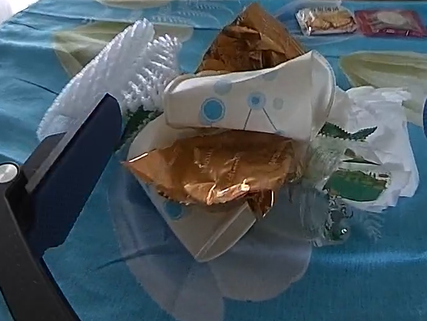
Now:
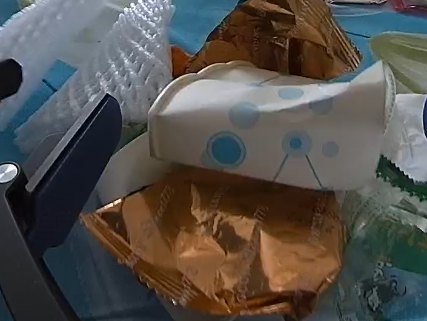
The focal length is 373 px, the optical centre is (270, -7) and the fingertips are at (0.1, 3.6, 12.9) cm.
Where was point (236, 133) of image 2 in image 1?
[218, 98]
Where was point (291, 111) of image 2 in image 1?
[251, 80]
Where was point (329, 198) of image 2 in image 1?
[286, 144]
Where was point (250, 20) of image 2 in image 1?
[231, 42]
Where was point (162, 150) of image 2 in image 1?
[172, 117]
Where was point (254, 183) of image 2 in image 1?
[234, 137]
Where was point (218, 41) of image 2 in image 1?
[211, 59]
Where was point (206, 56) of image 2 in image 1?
[203, 69]
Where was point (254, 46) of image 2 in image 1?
[238, 62]
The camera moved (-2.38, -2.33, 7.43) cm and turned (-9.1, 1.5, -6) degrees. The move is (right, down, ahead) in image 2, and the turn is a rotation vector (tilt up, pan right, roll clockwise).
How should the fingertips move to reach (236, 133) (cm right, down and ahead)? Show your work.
Same point in image 1: (218, 98)
Lens distortion: small
With the camera's turn undone = (218, 98) rotated by (9.1, -1.5, 6) degrees = (202, 30)
Parallax in y = 30 − 133 = -103 px
Pixels from centre = 30 − (-7) = 37 px
Depth = (focal length × move down − pixels from centre × move ahead) ÷ parallax = (373 × (-2.33) − 37 × 7.43) ÷ (-103) = (-869.09 − 274.91) ÷ (-103) = -1144 ÷ (-103) = 11.1 cm
Right of the camera ≈ -1.1 cm
Down from the camera ≈ 4.4 cm
Offset = (right, down, depth) − fingertips = (-1.1, 4.4, 11.1) − (0.1, 3.6, 12.9) = (-1.2, 0.8, -1.8) cm
Between the fingers? yes
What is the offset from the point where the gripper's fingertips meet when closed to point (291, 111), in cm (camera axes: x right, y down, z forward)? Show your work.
Same point in image 1: (251, 80)
Lens distortion: small
With the camera's turn undone = (251, 80) rotated by (9.1, -1.5, 6) degrees = (236, 17)
Parallax in y = 17 − 111 = -94 px
Pixels from centre = 17 − (-7) = 24 px
Depth = (focal length × move down − pixels from centre × move ahead) ÷ parallax = (373 × (-2.33) − 24 × 7.43) ÷ (-94) = (-869.09 − 178.32) ÷ (-94) = -1047.41 ÷ (-94) = 11.1 cm
Right of the camera = (x − centre x) × depth ÷ focal length = (291 − 270) × 11.1 ÷ 373 = 0.6 cm
Down from the camera = (y − centre y) × depth ÷ focal length = (111 − (-7)) × 11.1 ÷ 373 = 3.5 cm
Offset = (right, down, depth) − fingertips = (0.6, 3.5, 11.1) − (0.1, 3.6, 12.9) = (0.5, -0.1, -1.8) cm
Between the fingers? yes
